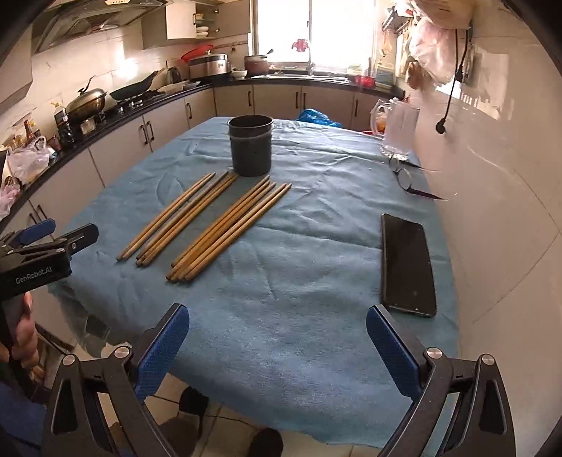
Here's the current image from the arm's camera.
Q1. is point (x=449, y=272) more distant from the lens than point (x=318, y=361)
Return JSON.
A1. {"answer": true}

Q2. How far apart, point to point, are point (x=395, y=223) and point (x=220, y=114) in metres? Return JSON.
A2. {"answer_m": 1.769}

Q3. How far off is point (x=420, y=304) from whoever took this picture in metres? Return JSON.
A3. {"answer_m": 0.204}

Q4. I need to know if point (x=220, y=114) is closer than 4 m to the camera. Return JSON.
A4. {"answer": true}

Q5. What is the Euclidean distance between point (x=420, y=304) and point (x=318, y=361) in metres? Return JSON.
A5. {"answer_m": 0.135}

